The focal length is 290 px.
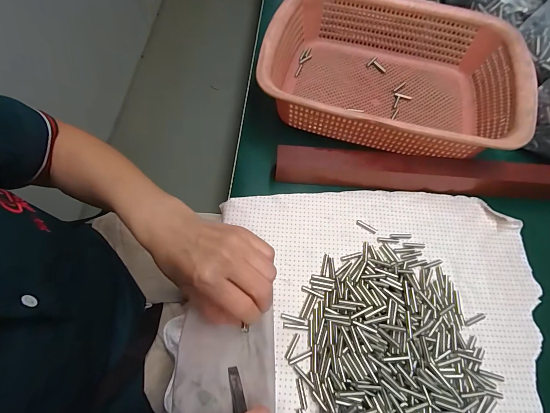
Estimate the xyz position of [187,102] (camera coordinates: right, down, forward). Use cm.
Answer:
(-45.3, -53.8, 153.3)

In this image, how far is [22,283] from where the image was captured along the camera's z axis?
212 mm

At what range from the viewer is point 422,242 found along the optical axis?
0.318 meters

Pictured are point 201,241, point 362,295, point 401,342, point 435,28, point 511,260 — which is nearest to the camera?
point 201,241

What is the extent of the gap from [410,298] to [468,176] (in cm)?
15.4

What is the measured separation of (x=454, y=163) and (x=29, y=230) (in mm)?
410

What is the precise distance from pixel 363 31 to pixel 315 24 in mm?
71

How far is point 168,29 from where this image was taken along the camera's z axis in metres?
1.623

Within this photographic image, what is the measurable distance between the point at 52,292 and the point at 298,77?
0.367 metres

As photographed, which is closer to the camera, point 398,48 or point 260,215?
point 260,215

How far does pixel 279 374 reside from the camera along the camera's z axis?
25.8 cm

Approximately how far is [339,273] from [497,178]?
8.24 inches

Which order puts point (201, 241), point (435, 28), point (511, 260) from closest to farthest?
point (201, 241) → point (511, 260) → point (435, 28)

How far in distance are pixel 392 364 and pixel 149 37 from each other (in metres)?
1.891

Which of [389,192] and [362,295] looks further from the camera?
[389,192]

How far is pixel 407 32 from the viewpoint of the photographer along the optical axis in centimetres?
40.5

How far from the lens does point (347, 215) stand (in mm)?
328

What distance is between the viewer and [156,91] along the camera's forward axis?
1499mm

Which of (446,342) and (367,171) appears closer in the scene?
(446,342)

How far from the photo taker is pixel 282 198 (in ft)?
1.089

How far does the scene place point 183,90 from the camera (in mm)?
1507

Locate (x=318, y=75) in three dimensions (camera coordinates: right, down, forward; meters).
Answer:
(0.062, -0.187, 0.416)

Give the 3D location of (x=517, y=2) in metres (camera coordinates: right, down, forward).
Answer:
(0.339, -0.285, 0.399)
